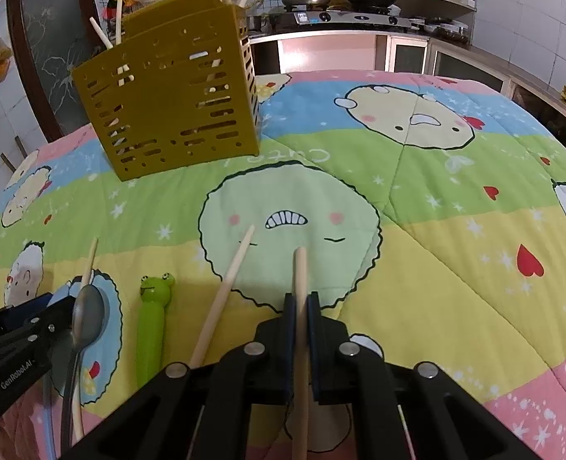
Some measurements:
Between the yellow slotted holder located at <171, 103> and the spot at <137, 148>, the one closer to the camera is the yellow slotted holder located at <171, 103>.
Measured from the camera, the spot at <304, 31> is 32 inches away.
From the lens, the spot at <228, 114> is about 7 inches away.
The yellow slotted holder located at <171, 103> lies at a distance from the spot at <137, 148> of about 2 inches.
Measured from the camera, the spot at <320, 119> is 9 inches away.
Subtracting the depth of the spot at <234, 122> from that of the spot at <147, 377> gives -4 inches.
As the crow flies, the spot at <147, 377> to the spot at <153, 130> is 7 inches.
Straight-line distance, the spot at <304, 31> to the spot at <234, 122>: 39 inches.
